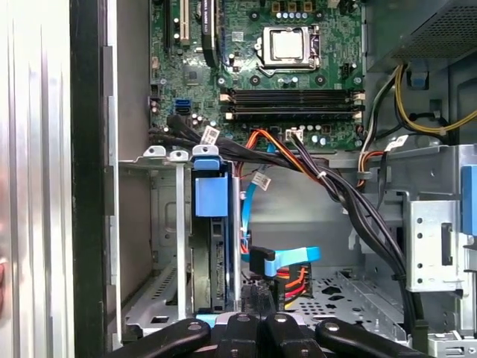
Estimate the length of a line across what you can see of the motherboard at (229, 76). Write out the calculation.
Real size ≈ 24.4 cm
Edge pixels: (150, 76), (362, 76)
Size in the image = 362 − 150 = 212 px
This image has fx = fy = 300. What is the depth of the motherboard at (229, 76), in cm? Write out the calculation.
Distance = focal length × real size ÷ size in the image = 300 × 24.4 ÷ 212 = 34.5 cm
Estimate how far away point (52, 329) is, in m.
0.357
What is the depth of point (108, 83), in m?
0.185
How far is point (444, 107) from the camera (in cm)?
34.8
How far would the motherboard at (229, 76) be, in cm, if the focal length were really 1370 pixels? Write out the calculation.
Distance = focal length × real size ÷ size in the image = 1370 × 24.4 ÷ 212 = 157.7 cm
